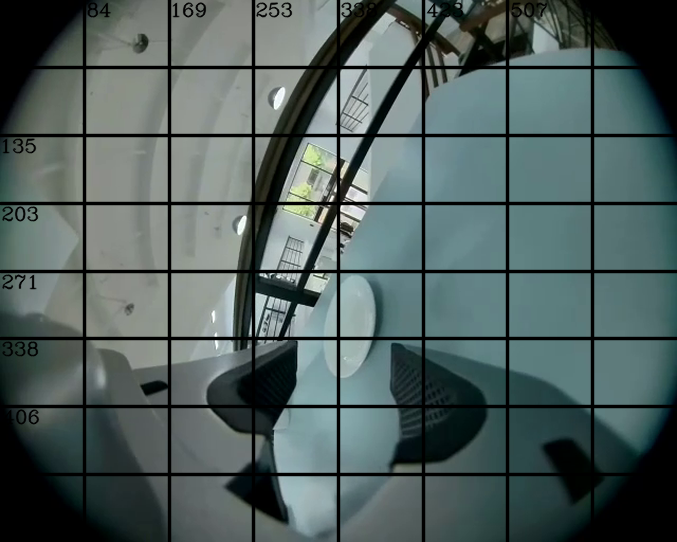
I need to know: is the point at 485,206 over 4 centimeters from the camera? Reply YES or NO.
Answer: YES.
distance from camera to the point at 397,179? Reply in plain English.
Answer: The point at 397,179 sits about 25.5 centimeters away.
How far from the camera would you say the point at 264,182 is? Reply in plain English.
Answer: Estimated at 36.9 centimeters.
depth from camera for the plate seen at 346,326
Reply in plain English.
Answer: Estimated at 25.4 centimeters.
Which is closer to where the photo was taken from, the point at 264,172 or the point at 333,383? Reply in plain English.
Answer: It looks like the point at 333,383 is nearer.
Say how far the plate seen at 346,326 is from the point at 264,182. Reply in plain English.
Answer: My estimate is 39.8 centimeters.
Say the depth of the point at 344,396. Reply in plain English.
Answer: Its depth is about 19.4 centimeters.
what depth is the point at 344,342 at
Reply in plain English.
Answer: About 24.1 centimeters from the camera.
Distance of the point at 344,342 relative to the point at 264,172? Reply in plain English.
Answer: Straight line: 43.3 centimeters.
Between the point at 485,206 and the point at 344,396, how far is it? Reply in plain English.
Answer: The distance is about 28.0 centimeters.
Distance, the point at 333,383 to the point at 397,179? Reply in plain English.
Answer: About 36.8 centimeters.
